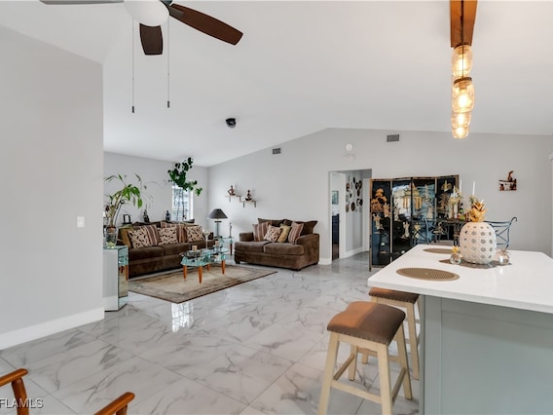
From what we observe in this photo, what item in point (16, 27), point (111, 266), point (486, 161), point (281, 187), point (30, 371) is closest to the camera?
point (30, 371)

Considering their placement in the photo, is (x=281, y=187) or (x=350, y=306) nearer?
(x=350, y=306)

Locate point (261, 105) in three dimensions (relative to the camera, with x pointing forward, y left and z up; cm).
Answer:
(486, 24, 168)

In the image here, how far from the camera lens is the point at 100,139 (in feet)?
11.2

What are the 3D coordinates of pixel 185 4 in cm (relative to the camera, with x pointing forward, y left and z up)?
(262, 80, 179)

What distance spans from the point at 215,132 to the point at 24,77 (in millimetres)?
3327

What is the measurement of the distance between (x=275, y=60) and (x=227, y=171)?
516 cm

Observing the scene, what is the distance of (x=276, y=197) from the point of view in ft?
23.6

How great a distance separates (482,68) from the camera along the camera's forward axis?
2.53m

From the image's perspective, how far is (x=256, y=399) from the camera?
1.92 metres

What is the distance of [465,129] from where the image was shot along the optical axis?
1.95m

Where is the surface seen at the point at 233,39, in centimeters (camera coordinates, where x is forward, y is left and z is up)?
(235, 34, 134)

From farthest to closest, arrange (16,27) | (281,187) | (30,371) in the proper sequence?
(281,187) → (16,27) → (30,371)

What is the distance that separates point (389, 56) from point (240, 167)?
555 cm

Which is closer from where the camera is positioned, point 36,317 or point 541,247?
point 36,317

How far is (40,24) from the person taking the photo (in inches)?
110

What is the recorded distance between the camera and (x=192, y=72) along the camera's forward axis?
12.5ft

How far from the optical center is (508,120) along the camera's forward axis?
3798mm

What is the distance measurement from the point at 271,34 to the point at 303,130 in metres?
3.64

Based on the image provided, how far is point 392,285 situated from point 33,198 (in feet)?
10.9

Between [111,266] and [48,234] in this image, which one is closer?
[48,234]

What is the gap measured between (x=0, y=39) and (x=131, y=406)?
328 cm

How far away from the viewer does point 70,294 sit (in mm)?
3168
